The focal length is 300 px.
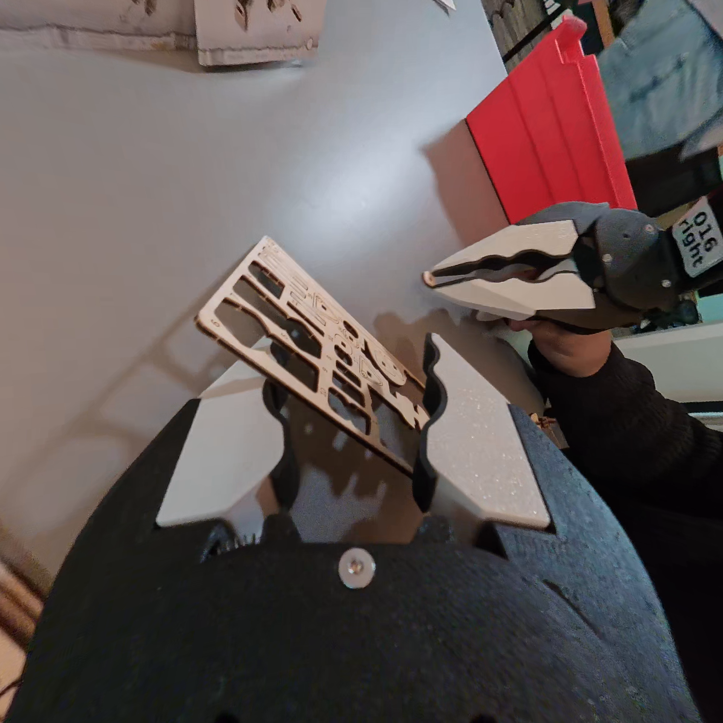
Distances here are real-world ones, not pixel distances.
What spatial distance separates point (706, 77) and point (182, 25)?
3.890 feet

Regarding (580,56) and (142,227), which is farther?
(580,56)

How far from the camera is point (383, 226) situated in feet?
0.72

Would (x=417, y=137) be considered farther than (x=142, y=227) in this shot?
Yes

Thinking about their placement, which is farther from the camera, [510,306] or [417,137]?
[417,137]

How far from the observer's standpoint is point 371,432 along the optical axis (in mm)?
125

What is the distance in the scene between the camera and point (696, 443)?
1.029 feet

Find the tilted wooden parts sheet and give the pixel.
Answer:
(309,348)

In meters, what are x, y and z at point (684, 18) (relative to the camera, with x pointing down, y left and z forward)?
(-0.788, -0.742, 0.697)

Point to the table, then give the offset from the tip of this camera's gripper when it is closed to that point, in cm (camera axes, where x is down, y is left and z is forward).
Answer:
(195, 176), offset (-6.9, 7.5, -1.5)

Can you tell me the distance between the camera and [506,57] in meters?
2.32

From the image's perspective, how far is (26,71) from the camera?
0.10m

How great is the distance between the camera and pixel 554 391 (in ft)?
1.11

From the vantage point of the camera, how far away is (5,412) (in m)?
0.09

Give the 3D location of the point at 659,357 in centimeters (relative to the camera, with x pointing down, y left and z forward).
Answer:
(-2.8, -232.1, 236.2)

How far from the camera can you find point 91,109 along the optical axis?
0.379ft

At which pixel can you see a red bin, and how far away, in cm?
[546,144], 31.6 cm

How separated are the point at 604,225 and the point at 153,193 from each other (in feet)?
0.86

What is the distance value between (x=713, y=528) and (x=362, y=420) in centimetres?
33.9

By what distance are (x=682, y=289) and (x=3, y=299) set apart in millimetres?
348
